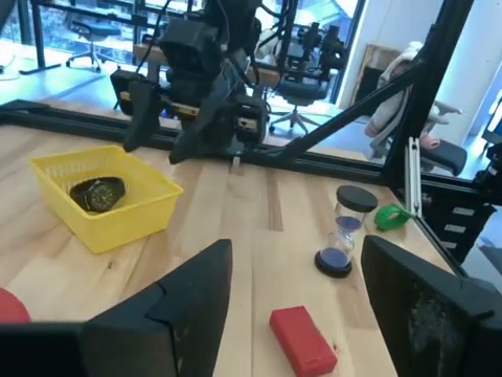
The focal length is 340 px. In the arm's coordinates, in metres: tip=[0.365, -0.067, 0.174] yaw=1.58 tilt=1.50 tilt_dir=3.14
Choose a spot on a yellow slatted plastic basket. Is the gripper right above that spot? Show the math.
Yellow slatted plastic basket: pixel (140, 214)
Where the gripper would land: below the image
Gap right in the image ≈ -0.127 m
Gap up in the image ≈ 0.227 m
Image right, in the arm's axes = (cos(yaw), sin(yaw)) = (cos(1.58), sin(1.58)) = (-0.009, 1.000)
Image up, in the arm's axes = (-sin(yaw), cos(yaw)) = (-1.000, -0.009)
Move = gap right × image right + gap up × image up = -0.127 × (-0.009, 1.000) + 0.227 × (-1.000, -0.009) = (-0.226, -0.129) m
New position = tip + move = (0.365, -0.067) + (-0.226, -0.129) = (0.139, -0.196) m
Distance to move = √((-0.226)² + (-0.129)²) = 0.260 m
Lined up (within 0.02 m)? 0.260 ≥ 0.02, so no
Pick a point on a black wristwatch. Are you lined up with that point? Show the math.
Black wristwatch: pixel (96, 194)
Where the gripper would land: below the image
Gap right in the image ≈ -0.195 m
Gap up in the image ≈ 0.275 m
Image right, in the arm's axes = (cos(yaw), sin(yaw)) = (cos(1.58), sin(1.58)) = (-0.009, 1.000)
Image up, in the arm's axes = (-sin(yaw), cos(yaw)) = (-1.000, -0.009)
Move = gap right × image right + gap up × image up = -0.195 × (-0.009, 1.000) + 0.275 × (-1.000, -0.009) = (-0.273, -0.197) m
New position = tip + move = (0.365, -0.067) + (-0.273, -0.197) = (0.092, -0.264) m
Distance to move = √((-0.273)² + (-0.197)²) = 0.337 m
Lined up (within 0.02 m)? 0.337 ≥ 0.02, so no
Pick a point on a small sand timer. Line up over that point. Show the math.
Small sand timer: pixel (357, 202)
Where the gripper would land: below the image
Gap right in the image ≈ 0.097 m
Gap up in the image ≈ 0.232 m
Image right, in the arm's axes = (cos(yaw), sin(yaw)) = (cos(1.58), sin(1.58)) = (-0.009, 1.000)
Image up, in the arm's axes = (-sin(yaw), cos(yaw)) = (-1.000, -0.009)
Move = gap right × image right + gap up × image up = 0.097 × (-0.009, 1.000) + 0.232 × (-1.000, -0.009) = (-0.233, 0.095) m
New position = tip + move = (0.365, -0.067) + (-0.233, 0.095) = (0.132, 0.028) m
Distance to move = √((-0.233)² + 0.095²) = 0.252 m
Already lined up (within 0.02 m)? 0.252 ≥ 0.02, so no
